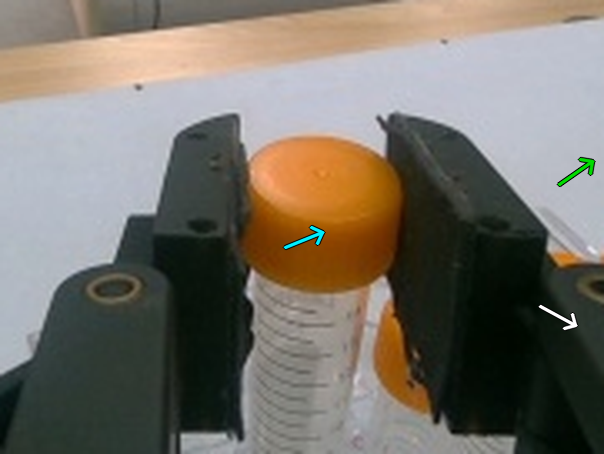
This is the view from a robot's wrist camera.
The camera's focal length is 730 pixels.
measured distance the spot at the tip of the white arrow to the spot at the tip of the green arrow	335 mm
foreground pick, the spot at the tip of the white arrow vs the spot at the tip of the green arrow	the spot at the tip of the white arrow
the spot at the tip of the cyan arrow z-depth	95 mm
